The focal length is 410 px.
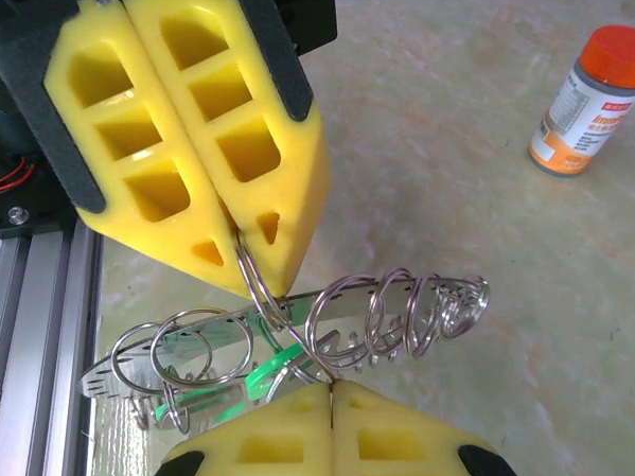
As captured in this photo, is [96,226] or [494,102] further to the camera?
[494,102]

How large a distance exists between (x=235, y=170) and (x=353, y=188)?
10.49 inches

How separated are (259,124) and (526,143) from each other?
0.374 meters

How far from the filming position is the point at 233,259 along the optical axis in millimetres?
82

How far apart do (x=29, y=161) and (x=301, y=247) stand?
1.109 ft

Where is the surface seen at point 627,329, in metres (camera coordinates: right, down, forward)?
(0.211, 0.062, 0.275)

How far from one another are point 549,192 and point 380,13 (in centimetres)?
32.7

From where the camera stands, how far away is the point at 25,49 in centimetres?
7.6

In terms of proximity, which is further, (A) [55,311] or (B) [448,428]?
(A) [55,311]

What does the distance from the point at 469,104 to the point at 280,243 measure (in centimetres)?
39.6

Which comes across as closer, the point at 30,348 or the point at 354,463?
the point at 354,463

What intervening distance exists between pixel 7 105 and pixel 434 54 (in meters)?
0.455

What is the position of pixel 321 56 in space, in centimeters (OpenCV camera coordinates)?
(0.5, -20.2, 46.1)

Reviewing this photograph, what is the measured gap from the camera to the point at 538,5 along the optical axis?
0.551 m

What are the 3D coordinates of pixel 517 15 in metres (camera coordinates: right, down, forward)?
(0.262, -0.291, 0.533)

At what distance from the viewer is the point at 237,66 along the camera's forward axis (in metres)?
0.078

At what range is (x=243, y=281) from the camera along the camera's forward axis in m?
0.084

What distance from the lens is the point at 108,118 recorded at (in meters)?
0.078

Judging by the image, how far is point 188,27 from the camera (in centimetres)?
8.0

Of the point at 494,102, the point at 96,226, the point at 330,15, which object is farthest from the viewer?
the point at 494,102

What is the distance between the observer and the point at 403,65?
0.457 m

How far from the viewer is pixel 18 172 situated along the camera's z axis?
32.7cm

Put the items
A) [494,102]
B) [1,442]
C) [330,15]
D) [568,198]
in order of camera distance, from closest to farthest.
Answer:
[330,15] < [1,442] < [568,198] < [494,102]
